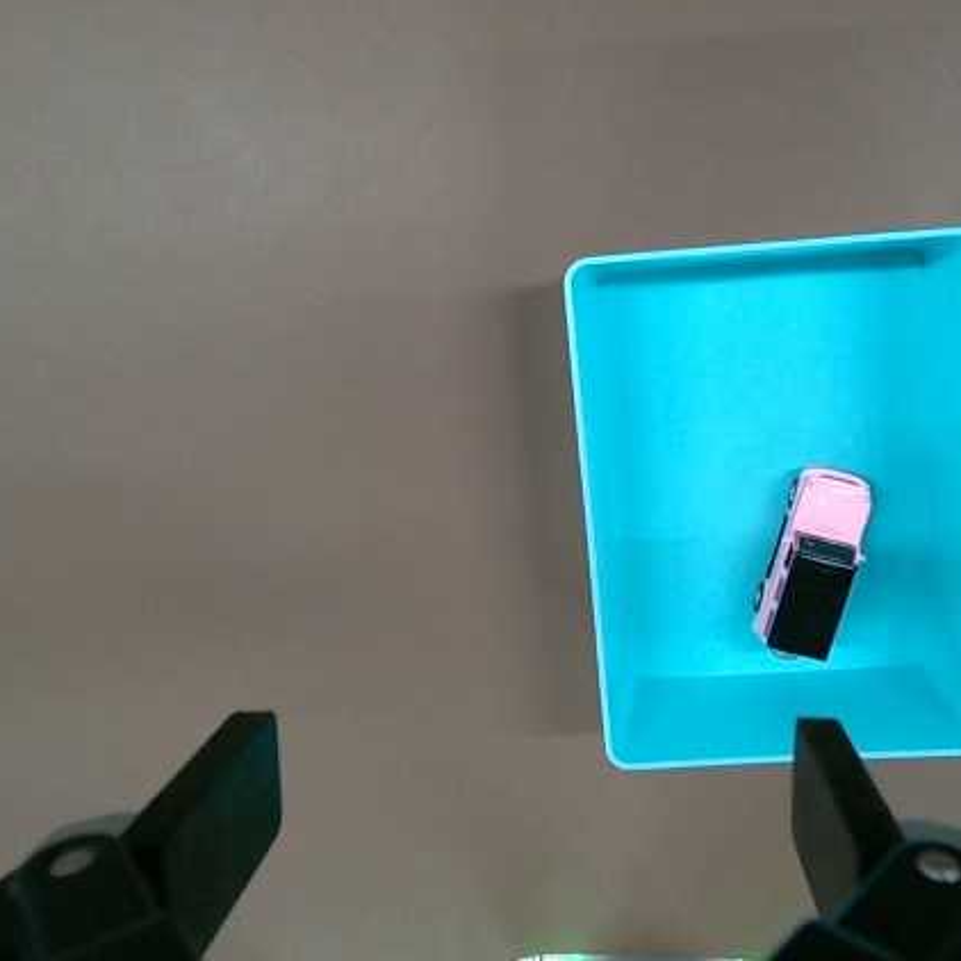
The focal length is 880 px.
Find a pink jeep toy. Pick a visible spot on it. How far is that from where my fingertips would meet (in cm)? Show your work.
Where the fingertips would meet: at (543, 739), depth ≈ 16.4 cm
Pink jeep toy: at (802, 595), depth ≈ 57.0 cm
Ahead = object depth − fingertip depth = 57.0 − 16.4 = 40.6 cm
Right of the fingertips ≈ 14.1 cm
Down from the fingertips ≈ 5.5 cm
Distance = √(ahead² + right² + down²) = √(40.6² + 14.1² + 5.5²) = 43.3 cm
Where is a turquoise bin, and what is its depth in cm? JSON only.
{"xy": [741, 367], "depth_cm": 59.8}
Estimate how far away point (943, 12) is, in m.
0.55
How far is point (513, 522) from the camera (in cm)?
62.7
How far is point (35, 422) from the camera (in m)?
0.63
